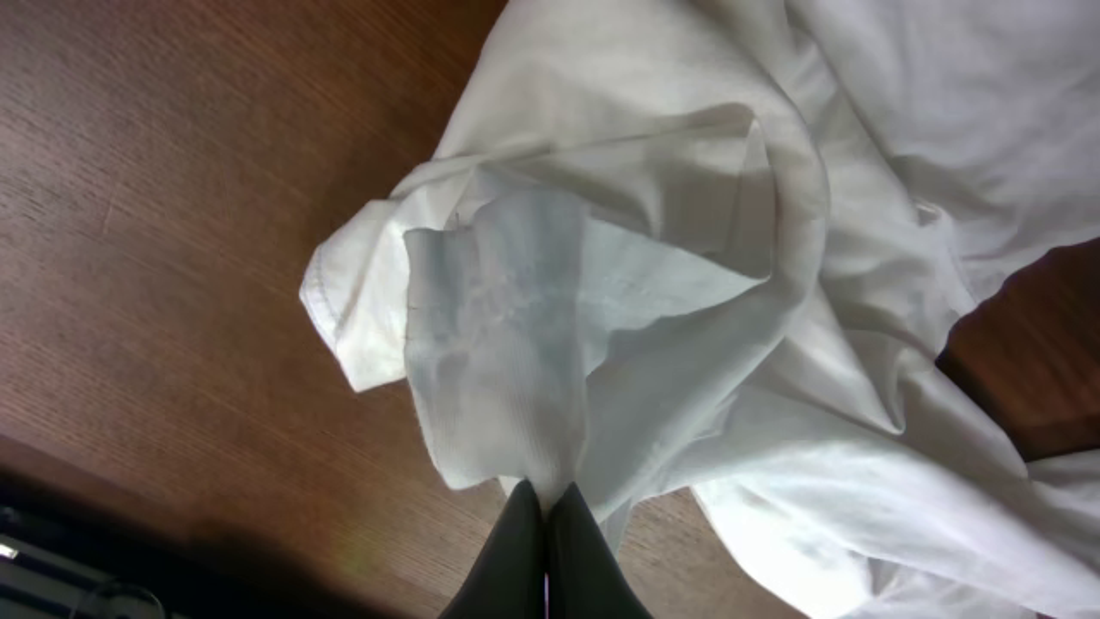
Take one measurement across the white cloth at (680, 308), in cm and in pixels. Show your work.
Actual span ≈ 29.5 cm
Edges: (308, 308), (971, 308)
Apparent span = 971 - 308 = 663 px
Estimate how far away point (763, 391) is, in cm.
25.2
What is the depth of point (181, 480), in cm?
24.8
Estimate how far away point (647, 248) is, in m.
0.20
